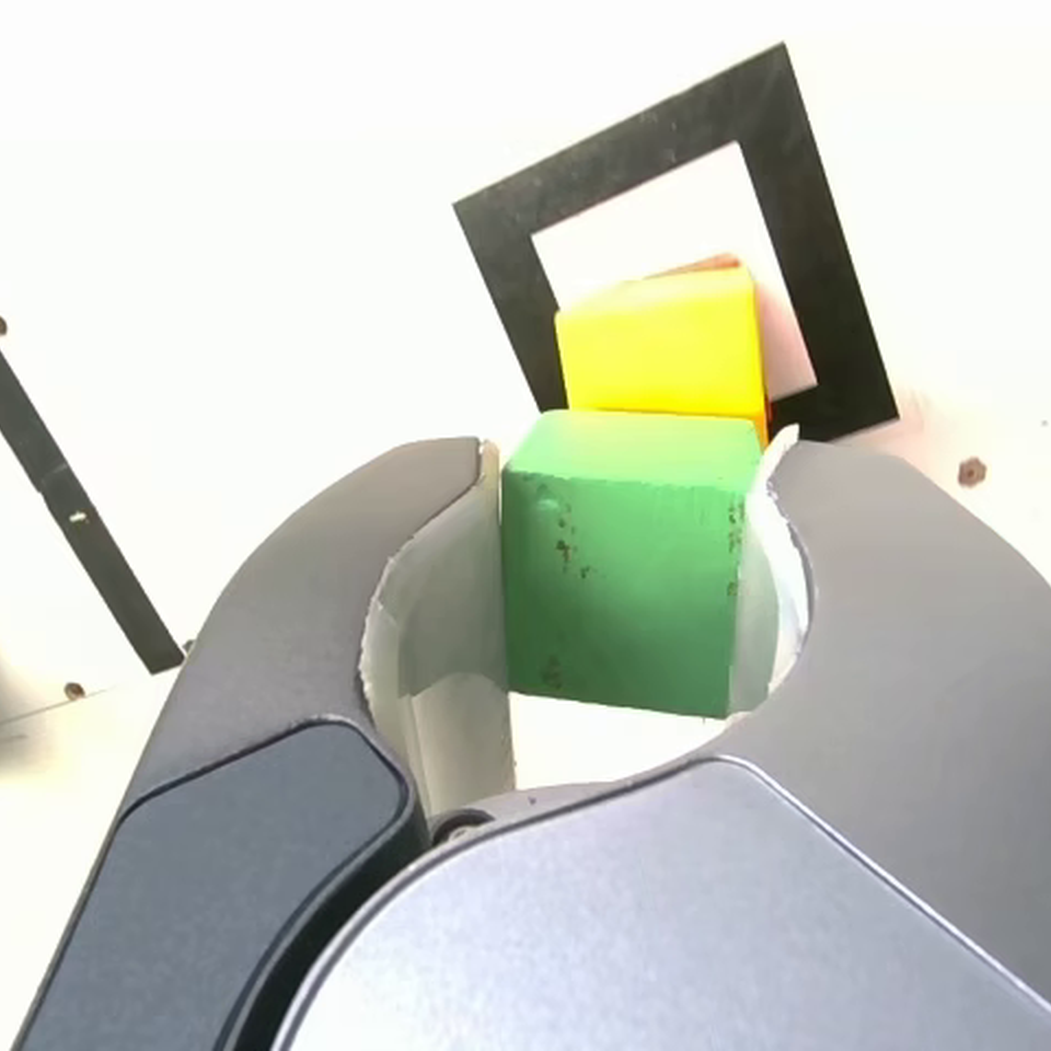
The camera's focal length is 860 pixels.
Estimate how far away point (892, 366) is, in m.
0.239
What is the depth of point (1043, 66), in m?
0.207
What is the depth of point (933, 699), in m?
0.067
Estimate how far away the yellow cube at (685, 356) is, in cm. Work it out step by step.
Actual size ≈ 4.0 cm
Edges: (562, 367), (761, 350)
Size in pixels = √((761 - 562)² + (367 - 350)²) = 200 px
Depth = focal length × actual size / size in pixels = 860 × 4.0 / 200 = 17.2 cm
